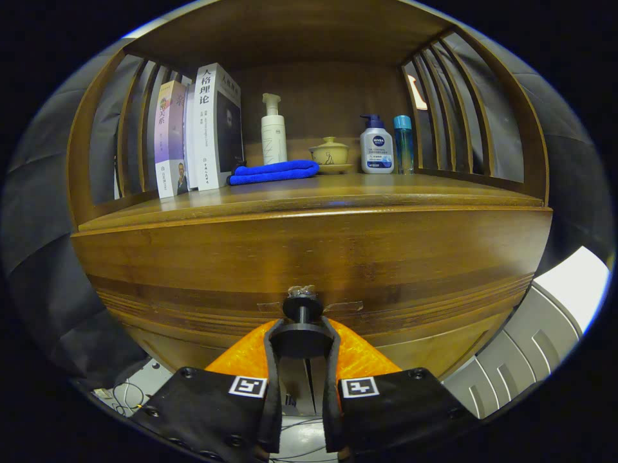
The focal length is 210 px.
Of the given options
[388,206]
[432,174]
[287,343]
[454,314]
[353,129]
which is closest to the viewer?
[287,343]

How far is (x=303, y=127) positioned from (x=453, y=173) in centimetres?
32.9

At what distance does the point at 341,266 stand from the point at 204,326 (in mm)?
142

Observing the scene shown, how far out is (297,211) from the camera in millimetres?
130

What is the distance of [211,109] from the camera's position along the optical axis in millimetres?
238

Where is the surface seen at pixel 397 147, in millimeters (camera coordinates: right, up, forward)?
(175, 193, 363)

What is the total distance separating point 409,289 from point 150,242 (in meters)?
0.21

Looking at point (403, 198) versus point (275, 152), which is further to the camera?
point (275, 152)

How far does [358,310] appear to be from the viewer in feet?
0.49

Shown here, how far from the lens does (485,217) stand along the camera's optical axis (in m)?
0.13

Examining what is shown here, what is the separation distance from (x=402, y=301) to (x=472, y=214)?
0.318ft

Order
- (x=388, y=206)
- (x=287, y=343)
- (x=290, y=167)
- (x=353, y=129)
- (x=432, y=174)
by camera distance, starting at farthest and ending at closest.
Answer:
(x=353, y=129)
(x=432, y=174)
(x=290, y=167)
(x=388, y=206)
(x=287, y=343)

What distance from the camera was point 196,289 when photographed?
15.0cm

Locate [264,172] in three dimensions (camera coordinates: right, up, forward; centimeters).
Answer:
(-6.6, 10.1, 29.8)

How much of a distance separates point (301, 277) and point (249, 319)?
0.07m

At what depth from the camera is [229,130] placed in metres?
0.32

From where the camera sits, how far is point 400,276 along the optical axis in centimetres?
14.1

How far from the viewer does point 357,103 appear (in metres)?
0.40

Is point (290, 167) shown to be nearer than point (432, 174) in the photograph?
Yes

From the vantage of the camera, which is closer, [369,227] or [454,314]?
[369,227]

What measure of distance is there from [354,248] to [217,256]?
94 millimetres

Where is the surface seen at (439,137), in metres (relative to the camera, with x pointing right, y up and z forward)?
(0.255, 0.216, 0.316)

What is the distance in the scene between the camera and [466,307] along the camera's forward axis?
0.15 meters
